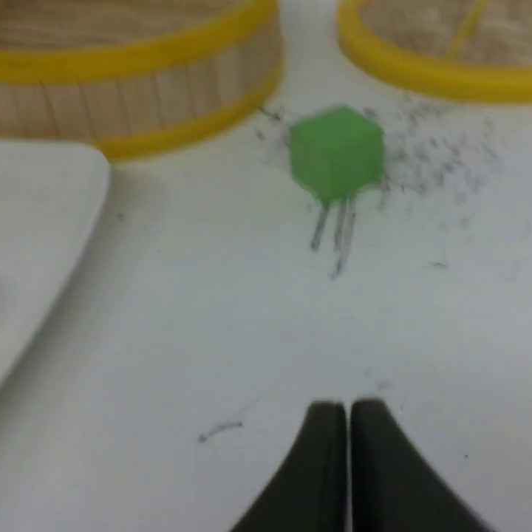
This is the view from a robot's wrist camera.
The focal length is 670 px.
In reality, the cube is 4.9 centimeters wide.
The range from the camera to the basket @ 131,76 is 33.7 centimeters.
